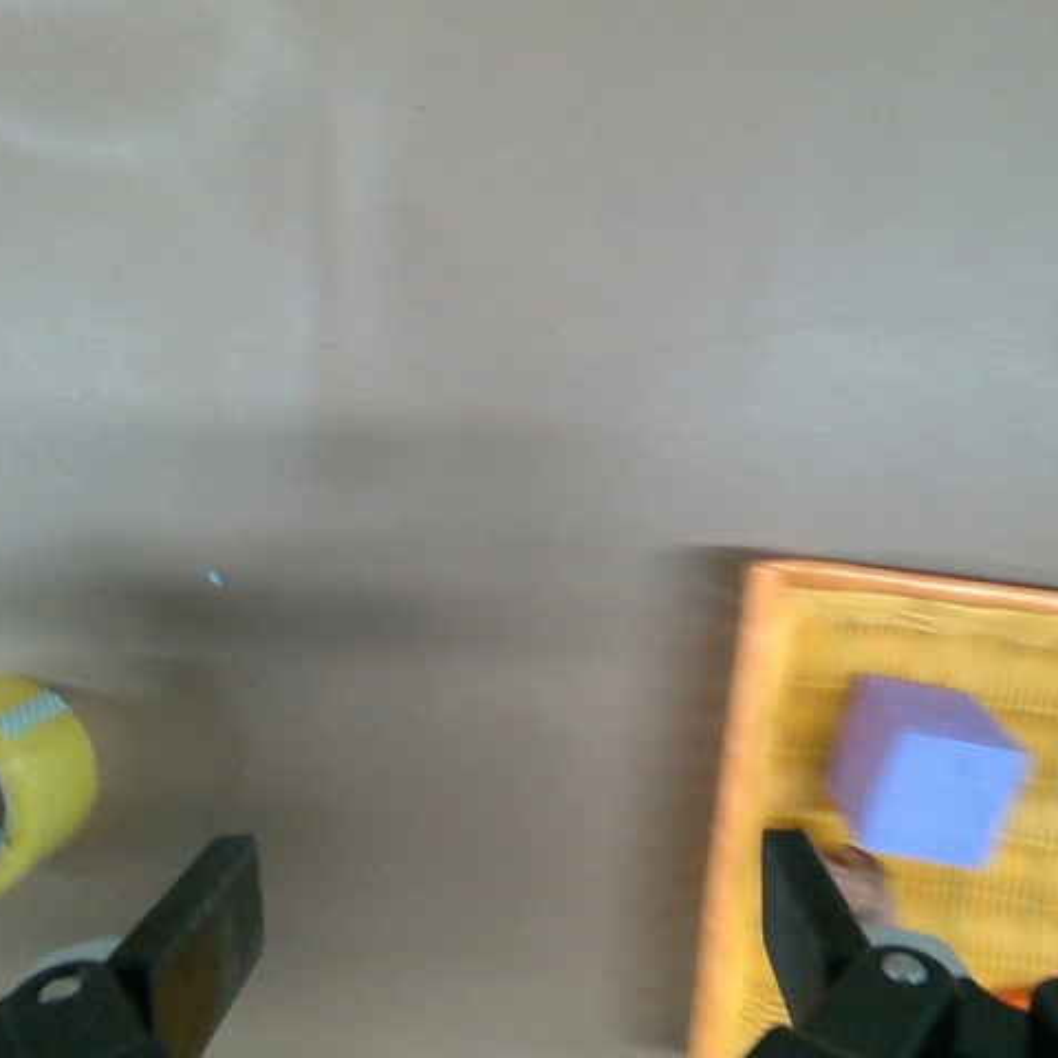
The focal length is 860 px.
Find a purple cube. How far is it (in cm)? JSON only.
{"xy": [929, 772], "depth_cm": 37.3}
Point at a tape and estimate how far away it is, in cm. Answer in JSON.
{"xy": [16, 761], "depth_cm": 42.6}
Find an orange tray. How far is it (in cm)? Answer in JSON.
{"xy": [743, 794], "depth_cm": 37.1}
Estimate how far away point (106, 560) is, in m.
0.458
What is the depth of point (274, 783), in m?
0.467
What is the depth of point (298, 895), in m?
0.474
